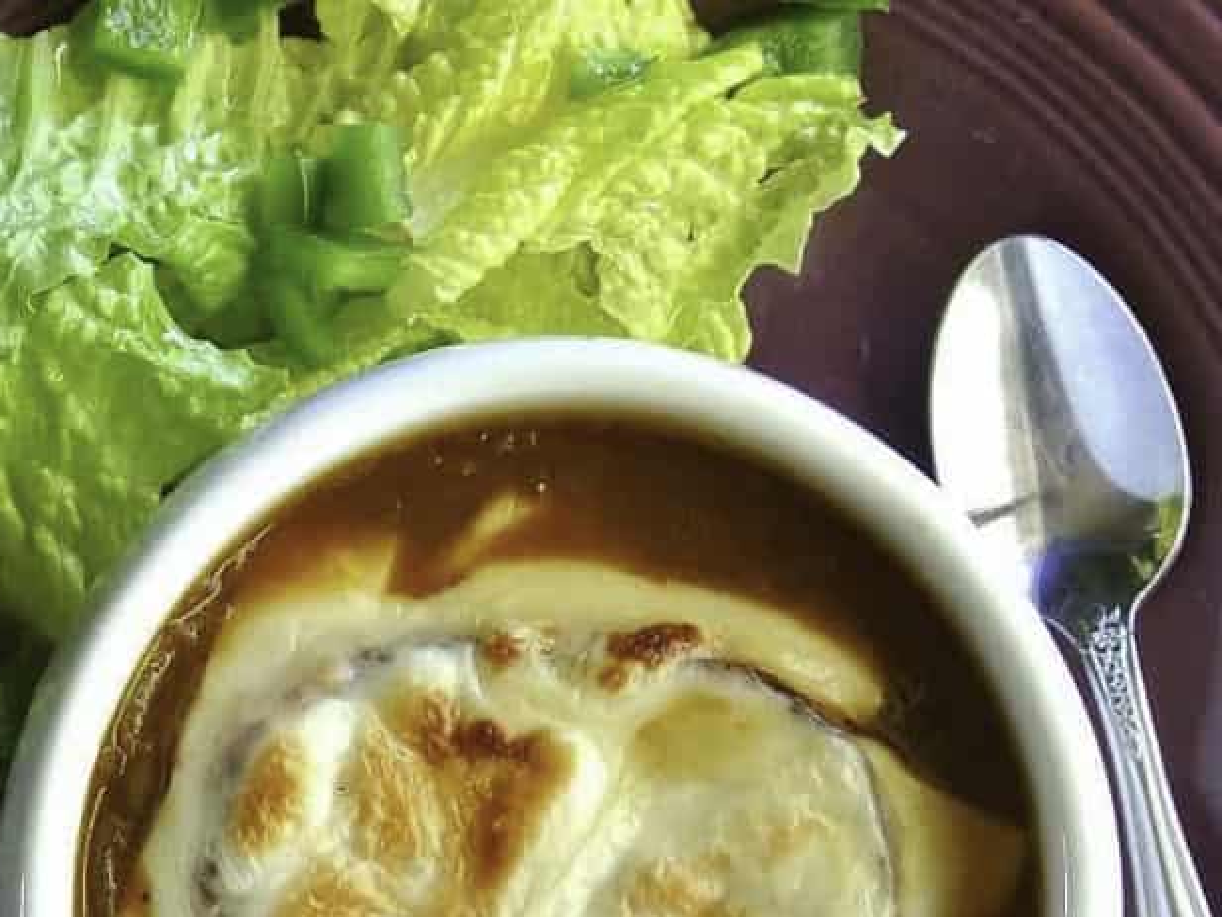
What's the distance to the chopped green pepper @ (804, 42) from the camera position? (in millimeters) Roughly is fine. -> 428 mm
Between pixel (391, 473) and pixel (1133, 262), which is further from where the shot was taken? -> Pixel (1133, 262)
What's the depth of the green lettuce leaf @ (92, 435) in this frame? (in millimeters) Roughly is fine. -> 412 mm
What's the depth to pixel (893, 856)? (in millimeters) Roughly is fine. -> 370 mm
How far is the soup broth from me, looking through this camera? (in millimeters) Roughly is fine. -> 374 mm
